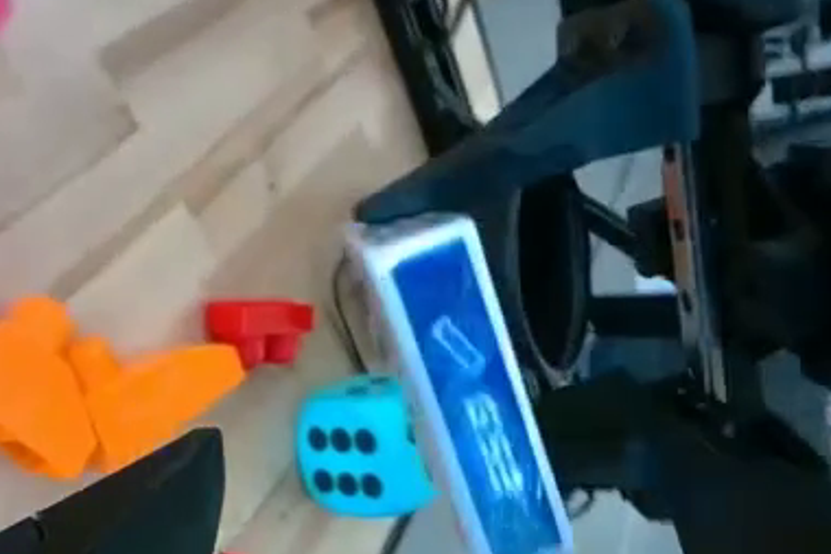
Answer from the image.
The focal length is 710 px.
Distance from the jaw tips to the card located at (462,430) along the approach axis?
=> 15 millimetres.
